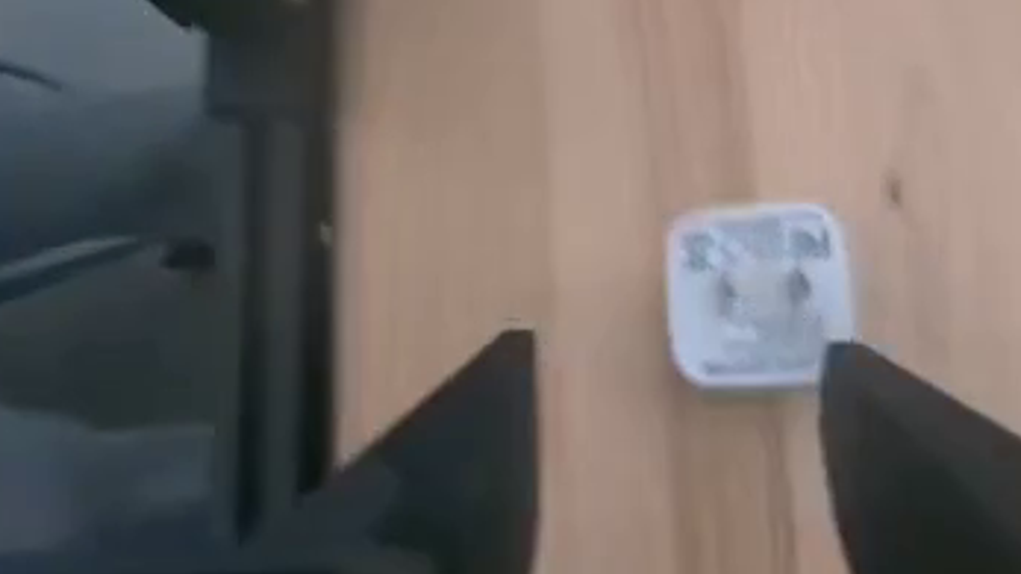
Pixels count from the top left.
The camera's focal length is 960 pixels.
i need the depth for the tiny white cube at pixel <760, 292> ~16.7 cm
Estimate the tiny white cube at pixel <760, 292>'s real width, not how big it looks in the image. ~3.3 cm
